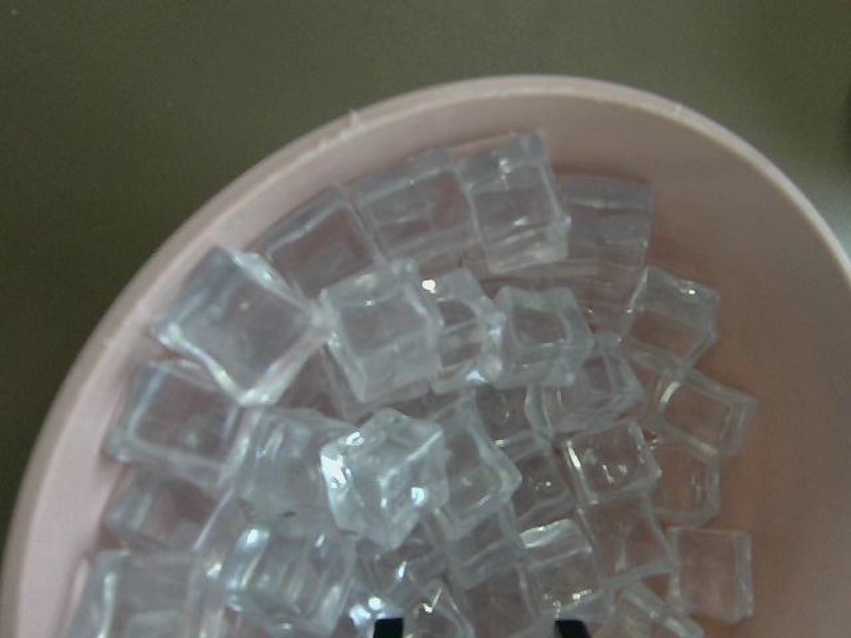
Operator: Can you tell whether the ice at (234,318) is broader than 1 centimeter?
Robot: Yes.
